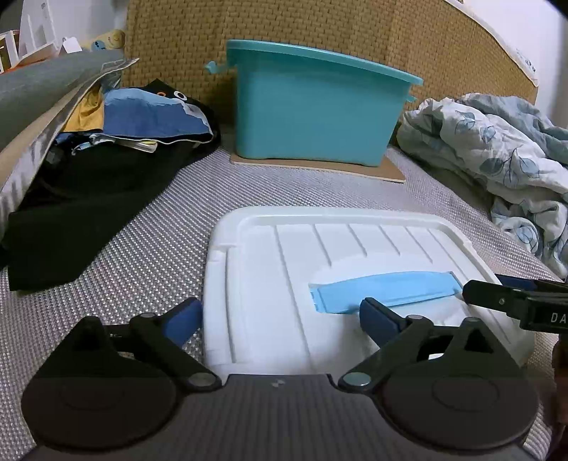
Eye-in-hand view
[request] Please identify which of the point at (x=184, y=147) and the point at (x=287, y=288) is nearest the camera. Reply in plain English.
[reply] Looks like the point at (x=287, y=288).
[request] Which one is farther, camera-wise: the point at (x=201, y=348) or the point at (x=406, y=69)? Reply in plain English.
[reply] My answer is the point at (x=406, y=69).
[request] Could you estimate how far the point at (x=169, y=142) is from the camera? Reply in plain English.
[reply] About 28.7 cm.
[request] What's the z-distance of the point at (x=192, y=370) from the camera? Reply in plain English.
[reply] Estimated at 6.4 cm.
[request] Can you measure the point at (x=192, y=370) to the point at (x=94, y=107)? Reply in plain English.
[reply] I get 29.5 cm.
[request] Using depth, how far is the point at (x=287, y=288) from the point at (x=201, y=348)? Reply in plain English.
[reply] I get 6.7 cm.
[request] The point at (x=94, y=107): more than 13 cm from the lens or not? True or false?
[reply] true
